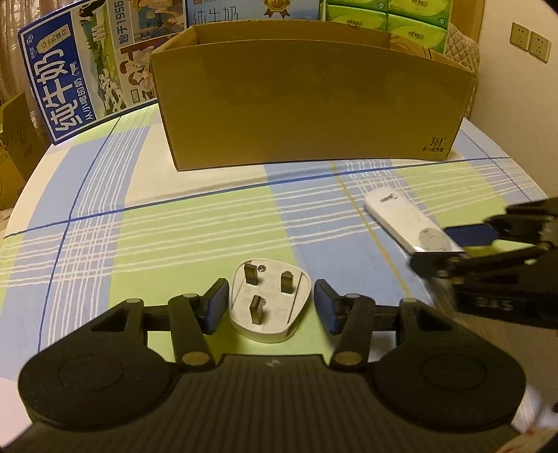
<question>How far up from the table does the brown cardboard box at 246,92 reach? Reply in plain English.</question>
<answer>Its top is 12.6 centimetres up.</answer>
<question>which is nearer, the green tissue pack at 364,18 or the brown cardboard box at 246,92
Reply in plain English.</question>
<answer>The brown cardboard box is the nearer one.</answer>
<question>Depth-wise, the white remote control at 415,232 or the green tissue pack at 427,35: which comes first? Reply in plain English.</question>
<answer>the white remote control</answer>
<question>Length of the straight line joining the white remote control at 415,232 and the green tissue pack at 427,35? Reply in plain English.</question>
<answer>Looks like 46.0 centimetres.</answer>
